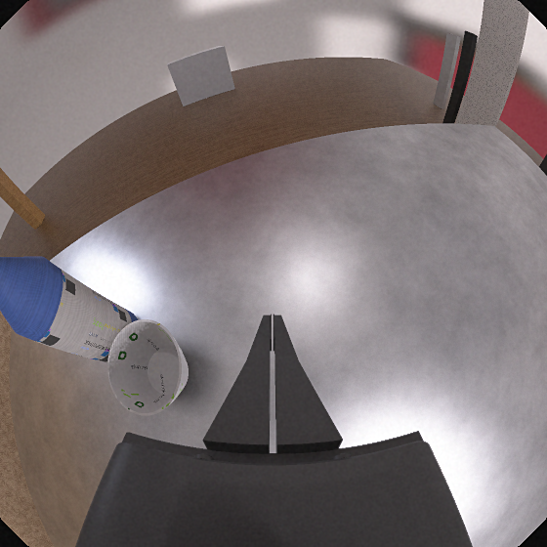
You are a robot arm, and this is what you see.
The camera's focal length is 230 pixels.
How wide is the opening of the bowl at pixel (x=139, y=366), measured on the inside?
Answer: 79 mm
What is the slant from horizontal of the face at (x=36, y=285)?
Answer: 60 degrees
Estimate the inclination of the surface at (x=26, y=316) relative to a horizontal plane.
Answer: 62 degrees
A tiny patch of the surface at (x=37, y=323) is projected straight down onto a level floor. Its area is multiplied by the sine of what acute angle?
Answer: 0 degrees
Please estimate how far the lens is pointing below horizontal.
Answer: 62 degrees
